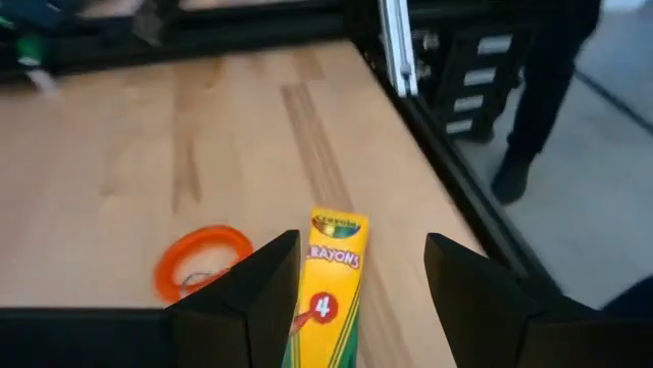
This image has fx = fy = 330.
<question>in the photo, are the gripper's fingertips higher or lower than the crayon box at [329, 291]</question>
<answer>Higher</answer>
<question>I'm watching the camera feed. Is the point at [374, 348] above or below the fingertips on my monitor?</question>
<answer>Below</answer>
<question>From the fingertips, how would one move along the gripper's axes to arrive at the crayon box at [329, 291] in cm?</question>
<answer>Left by 1.0 cm, down by 5.3 cm and forward by 4.5 cm</answer>
